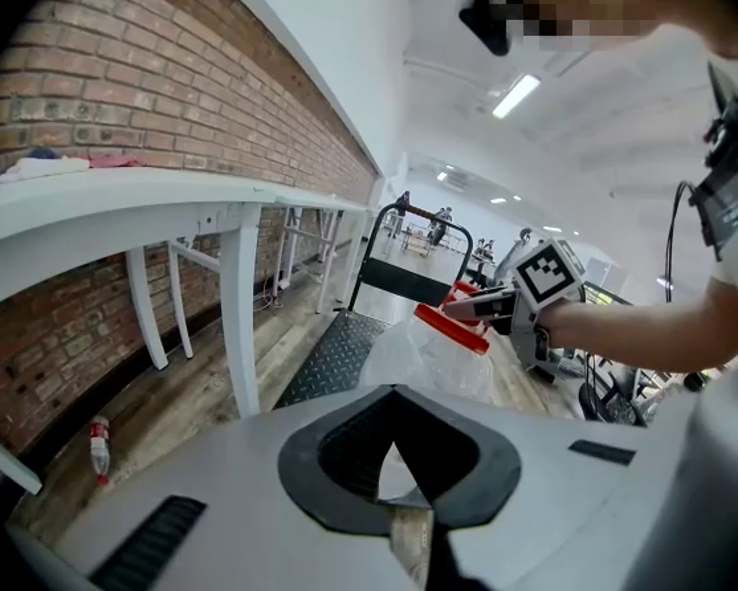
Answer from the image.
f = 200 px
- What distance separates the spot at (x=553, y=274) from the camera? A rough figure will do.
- 18cm
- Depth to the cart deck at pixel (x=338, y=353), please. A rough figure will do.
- 85cm
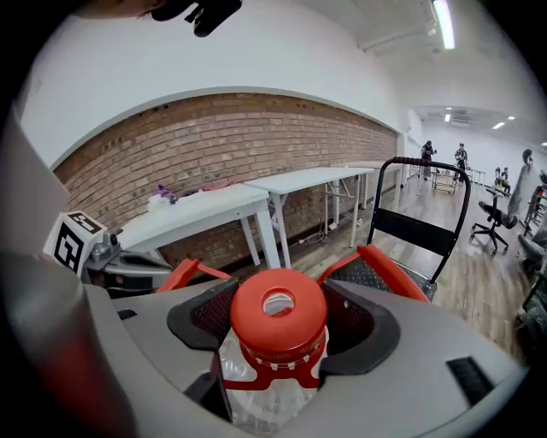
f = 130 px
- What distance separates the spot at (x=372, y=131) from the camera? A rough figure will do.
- 161cm
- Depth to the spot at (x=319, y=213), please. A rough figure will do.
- 148cm
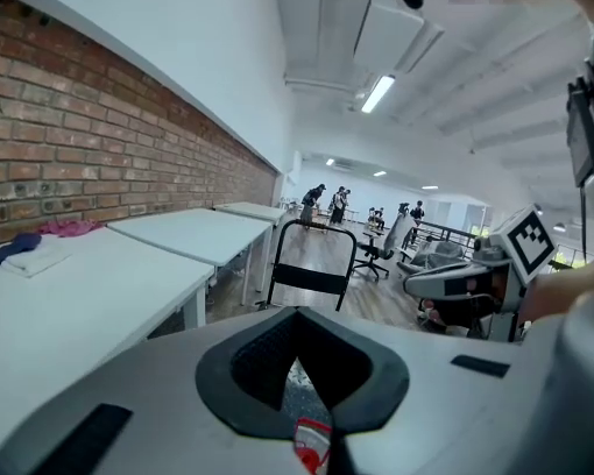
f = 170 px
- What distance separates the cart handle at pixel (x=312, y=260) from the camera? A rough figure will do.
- 283cm
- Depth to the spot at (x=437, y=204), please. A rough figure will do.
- 423cm
